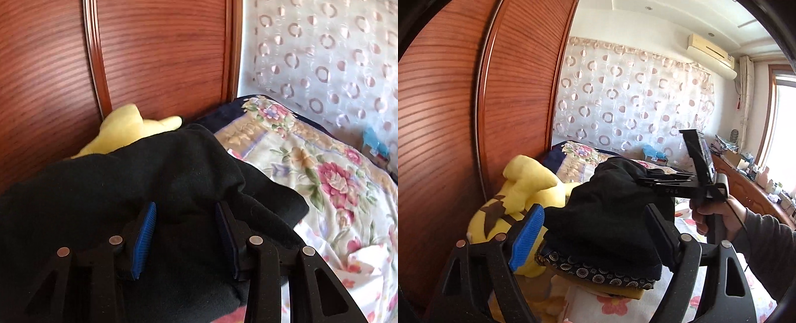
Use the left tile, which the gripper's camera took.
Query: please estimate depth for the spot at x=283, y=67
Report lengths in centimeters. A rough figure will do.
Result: About 132cm.
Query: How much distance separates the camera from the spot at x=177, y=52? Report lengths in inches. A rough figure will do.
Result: About 28in.
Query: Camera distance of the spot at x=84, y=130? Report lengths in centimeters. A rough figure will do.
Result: About 53cm.
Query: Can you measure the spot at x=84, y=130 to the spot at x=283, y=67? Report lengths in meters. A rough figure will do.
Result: About 1.56m.
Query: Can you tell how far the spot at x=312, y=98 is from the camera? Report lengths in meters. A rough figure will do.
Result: About 1.26m.
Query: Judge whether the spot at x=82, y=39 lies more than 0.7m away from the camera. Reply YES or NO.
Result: NO.
